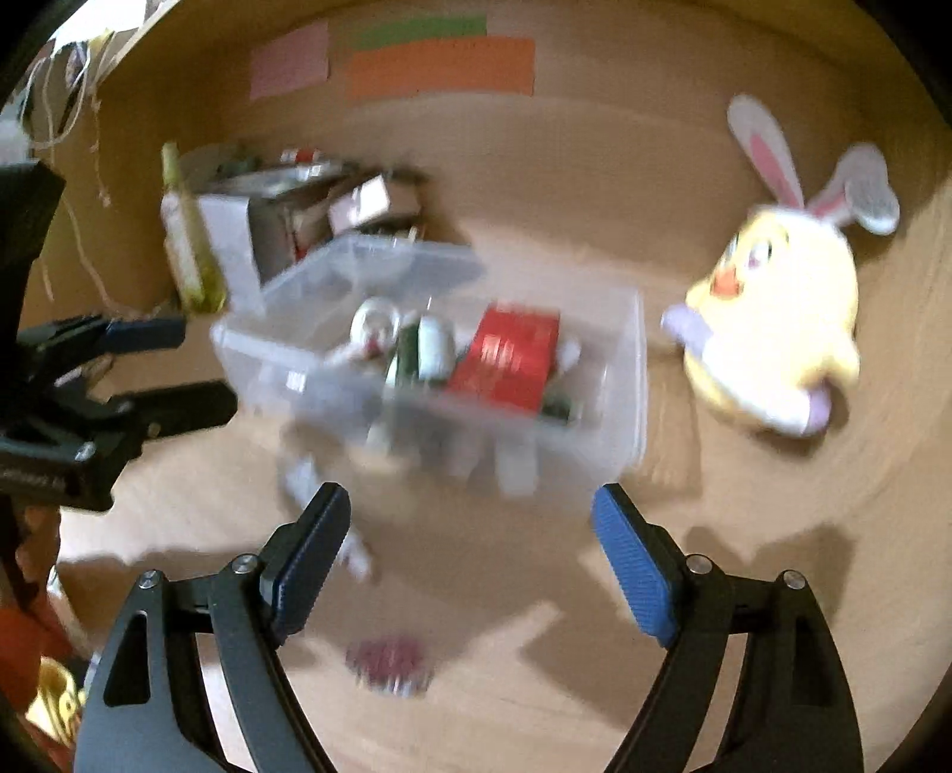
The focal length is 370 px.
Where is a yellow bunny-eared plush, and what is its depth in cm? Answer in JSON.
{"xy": [761, 299], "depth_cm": 18.0}
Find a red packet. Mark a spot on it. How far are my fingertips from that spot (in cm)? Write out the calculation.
Where the fingertips would meet: pixel (472, 497), depth: about 12.9 cm
Red packet: pixel (507, 366), depth: about 23.0 cm
Ahead = object depth - fingertip depth = 23.0 - 12.9 = 10.1 cm
Right of the fingertips: about 2.3 cm
Down from the fingertips: about -5.5 cm
Total distance = sqrt(ahead^2 + right^2 + down^2) = sqrt(10.1^2 + 2.3^2 + (-5.5)^2) = 11.7 cm
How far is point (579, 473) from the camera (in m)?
0.163
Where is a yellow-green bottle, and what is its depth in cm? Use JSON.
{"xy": [200, 283], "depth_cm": 32.8}
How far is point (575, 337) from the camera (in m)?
0.290
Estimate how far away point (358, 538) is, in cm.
18.5
